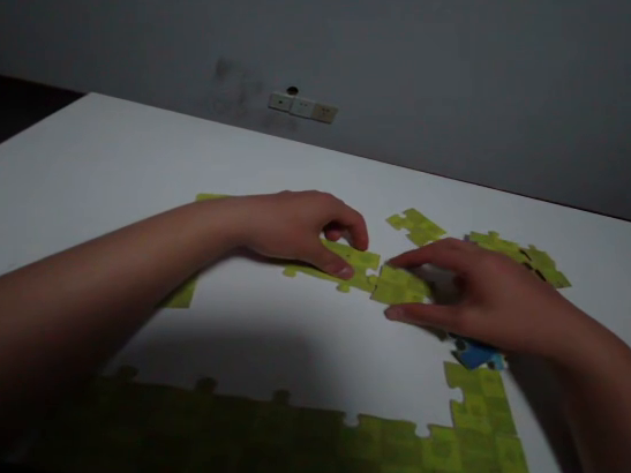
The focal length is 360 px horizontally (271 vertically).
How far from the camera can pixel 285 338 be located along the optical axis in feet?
0.942

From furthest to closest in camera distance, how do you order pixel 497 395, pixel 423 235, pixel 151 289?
pixel 423 235 → pixel 497 395 → pixel 151 289

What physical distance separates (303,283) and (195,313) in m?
0.094

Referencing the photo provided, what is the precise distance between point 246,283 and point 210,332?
0.059 m

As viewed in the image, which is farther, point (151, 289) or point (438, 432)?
point (438, 432)

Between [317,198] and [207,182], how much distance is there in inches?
5.85

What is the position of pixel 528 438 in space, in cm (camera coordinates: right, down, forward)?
(15.8, 19.6, 28.4)

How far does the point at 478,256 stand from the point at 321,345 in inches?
6.28

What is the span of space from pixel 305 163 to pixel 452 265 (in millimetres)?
230

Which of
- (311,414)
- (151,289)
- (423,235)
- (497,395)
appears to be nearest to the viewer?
(151,289)

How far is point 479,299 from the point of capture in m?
0.281

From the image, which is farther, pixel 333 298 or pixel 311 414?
pixel 333 298

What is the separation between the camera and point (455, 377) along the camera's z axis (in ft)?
0.983

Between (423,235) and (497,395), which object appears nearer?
(497,395)

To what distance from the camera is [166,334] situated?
10.69 inches

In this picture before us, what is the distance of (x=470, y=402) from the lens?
290 millimetres

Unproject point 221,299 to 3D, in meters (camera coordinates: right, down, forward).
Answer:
(-0.078, 0.067, 0.299)

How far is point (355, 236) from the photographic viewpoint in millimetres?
357

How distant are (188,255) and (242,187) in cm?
17.4

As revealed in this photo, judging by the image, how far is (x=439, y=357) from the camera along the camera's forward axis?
1.016 feet

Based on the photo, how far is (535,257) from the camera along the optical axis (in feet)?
1.350

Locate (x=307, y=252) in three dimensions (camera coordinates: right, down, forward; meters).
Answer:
(-0.007, 0.016, 0.296)

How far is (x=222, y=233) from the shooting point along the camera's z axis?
241mm
